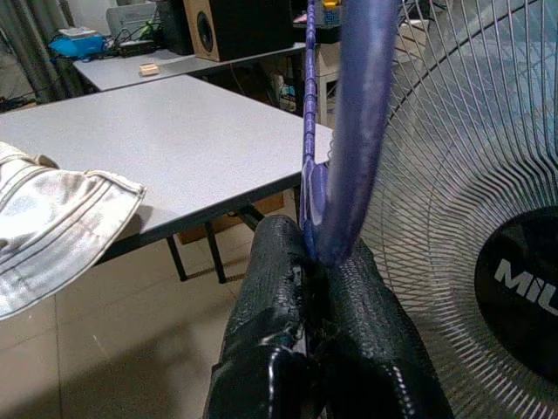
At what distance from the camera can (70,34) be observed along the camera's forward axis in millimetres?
1375

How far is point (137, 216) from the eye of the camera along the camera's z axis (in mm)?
373

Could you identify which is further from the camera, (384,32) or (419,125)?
(419,125)

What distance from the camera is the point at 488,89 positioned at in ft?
0.59

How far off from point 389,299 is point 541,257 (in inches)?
6.09

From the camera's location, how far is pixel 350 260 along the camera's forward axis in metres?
0.07

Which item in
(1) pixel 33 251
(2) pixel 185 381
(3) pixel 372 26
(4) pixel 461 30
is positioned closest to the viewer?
(3) pixel 372 26

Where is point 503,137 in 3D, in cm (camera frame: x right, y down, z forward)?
(11.6, -3.6, 18.1)

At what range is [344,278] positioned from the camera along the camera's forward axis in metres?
0.07

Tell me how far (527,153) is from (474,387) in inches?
5.58

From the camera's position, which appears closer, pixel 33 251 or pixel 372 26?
pixel 372 26

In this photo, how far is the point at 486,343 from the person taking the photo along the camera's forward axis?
20.6 centimetres

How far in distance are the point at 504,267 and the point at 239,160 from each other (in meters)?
0.34

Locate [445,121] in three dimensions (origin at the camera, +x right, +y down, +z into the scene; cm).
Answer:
(9.6, -4.8, 20.1)

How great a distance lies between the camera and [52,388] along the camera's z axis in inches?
36.64

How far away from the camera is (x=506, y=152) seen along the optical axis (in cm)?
18.2

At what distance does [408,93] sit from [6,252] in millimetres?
290

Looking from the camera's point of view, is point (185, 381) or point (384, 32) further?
point (185, 381)

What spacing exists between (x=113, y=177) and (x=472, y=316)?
0.31 meters

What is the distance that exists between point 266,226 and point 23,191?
26.8cm

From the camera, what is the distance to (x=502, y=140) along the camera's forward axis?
18.2 centimetres

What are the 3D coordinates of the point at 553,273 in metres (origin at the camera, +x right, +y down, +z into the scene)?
(0.132, 0.033, 0.169)

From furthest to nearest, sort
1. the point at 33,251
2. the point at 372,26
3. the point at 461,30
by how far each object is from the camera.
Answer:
the point at 33,251 → the point at 461,30 → the point at 372,26
